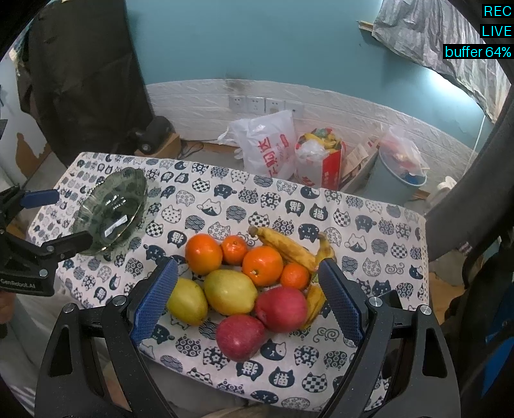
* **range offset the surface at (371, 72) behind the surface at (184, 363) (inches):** 11.2
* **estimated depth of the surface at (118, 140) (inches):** 31.9
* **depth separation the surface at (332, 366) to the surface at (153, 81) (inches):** 23.2
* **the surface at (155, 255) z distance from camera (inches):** 13.0
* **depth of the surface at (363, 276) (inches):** 11.9
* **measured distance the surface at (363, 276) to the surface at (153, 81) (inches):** 46.4
